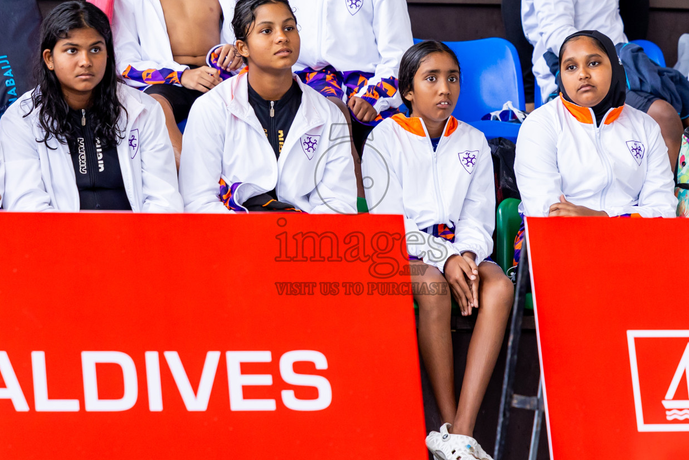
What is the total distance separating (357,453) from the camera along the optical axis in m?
3.11

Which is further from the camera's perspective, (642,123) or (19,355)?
(642,123)

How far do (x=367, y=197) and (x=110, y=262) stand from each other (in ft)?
7.21

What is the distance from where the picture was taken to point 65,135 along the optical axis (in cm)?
471

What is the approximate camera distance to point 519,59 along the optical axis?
23.0ft

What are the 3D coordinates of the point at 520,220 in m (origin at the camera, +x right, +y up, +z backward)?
(0.64, 0.04, -5.47)

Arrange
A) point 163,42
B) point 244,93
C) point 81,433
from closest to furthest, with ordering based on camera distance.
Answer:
point 81,433
point 244,93
point 163,42

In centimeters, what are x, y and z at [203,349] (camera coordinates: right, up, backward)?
(-29, -25, -315)

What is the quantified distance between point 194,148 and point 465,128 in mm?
1105

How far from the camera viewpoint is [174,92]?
5829 mm

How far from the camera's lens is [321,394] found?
3.17m

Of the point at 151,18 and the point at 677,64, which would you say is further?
the point at 677,64

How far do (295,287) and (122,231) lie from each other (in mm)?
389

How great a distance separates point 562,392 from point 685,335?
14.1 inches

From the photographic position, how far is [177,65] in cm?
603

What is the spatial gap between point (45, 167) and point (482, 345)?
145 cm

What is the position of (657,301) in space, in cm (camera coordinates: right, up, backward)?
(73, -17, -352)

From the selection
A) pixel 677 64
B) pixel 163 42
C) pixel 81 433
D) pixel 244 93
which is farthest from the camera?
pixel 677 64

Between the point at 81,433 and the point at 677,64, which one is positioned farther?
the point at 677,64

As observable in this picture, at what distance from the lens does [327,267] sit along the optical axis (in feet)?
10.9

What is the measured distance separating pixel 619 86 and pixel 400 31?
4.02ft

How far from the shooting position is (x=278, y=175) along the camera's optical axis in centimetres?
503

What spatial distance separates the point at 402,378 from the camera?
324cm
